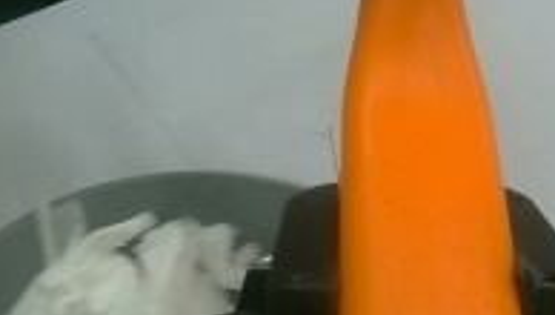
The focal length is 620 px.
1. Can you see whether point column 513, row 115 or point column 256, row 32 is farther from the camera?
point column 256, row 32
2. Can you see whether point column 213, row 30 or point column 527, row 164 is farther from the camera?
point column 213, row 30
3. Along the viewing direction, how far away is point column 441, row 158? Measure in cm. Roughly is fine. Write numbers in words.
nine centimetres
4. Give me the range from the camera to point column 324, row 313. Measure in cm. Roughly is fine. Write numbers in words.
eight centimetres
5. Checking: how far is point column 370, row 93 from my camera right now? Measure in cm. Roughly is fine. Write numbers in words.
ten centimetres
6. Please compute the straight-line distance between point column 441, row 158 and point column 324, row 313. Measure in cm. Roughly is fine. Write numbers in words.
three centimetres
